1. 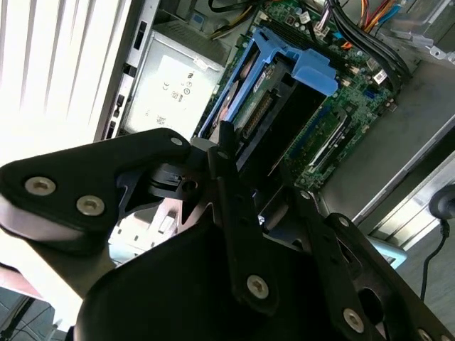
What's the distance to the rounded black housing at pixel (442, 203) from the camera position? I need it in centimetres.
52.5
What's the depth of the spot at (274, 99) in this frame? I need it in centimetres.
12.5
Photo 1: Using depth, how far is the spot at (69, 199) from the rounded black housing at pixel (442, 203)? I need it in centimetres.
64.1
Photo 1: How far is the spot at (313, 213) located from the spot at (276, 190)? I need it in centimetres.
2.6
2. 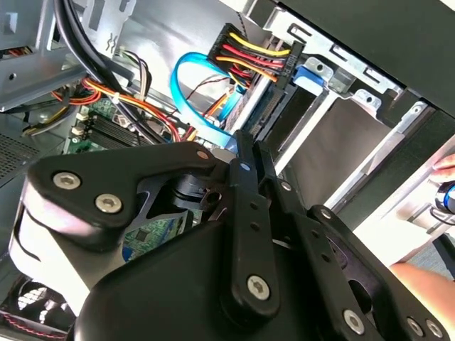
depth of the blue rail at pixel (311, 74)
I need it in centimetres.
15.8
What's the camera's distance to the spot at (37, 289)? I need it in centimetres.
33.4
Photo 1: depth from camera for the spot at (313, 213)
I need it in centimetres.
10.9
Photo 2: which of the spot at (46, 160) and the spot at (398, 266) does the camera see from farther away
spot at (398, 266)
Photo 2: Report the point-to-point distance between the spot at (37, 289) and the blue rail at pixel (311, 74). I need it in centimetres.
38.3
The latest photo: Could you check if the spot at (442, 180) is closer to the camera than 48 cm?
Yes
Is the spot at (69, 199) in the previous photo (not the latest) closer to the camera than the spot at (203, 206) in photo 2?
Yes
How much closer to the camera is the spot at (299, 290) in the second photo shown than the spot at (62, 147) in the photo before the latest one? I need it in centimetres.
45.5
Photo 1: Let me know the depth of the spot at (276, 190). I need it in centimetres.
13.2
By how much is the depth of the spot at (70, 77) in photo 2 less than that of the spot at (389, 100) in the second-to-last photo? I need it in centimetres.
15.8
